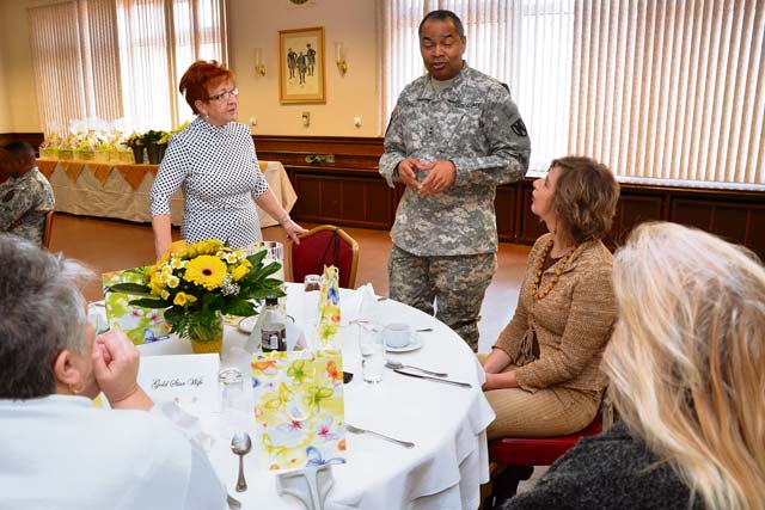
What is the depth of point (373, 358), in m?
1.642
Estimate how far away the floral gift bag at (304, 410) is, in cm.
121.1
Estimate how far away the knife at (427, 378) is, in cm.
161.3
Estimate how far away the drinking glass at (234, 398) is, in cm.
142.5
